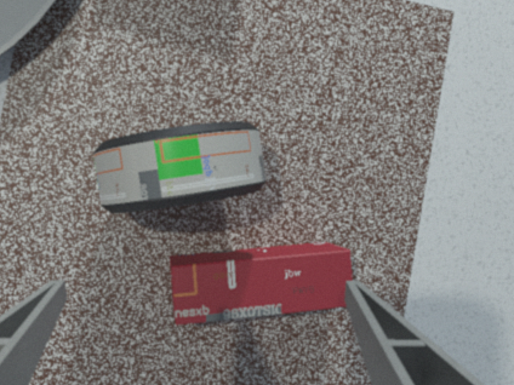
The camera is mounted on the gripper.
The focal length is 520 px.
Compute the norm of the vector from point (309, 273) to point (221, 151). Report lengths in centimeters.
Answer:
9.1 centimeters.
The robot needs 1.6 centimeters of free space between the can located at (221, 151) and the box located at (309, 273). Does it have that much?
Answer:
Yep.
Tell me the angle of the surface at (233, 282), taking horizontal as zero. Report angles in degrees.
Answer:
0 deg.
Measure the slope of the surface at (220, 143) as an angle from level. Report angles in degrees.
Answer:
23 deg.
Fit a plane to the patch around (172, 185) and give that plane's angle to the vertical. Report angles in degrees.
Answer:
79 deg.
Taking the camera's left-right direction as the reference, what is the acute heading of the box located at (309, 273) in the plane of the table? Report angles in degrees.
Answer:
4 deg.
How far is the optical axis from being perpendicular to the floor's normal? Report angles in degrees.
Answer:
78 deg.
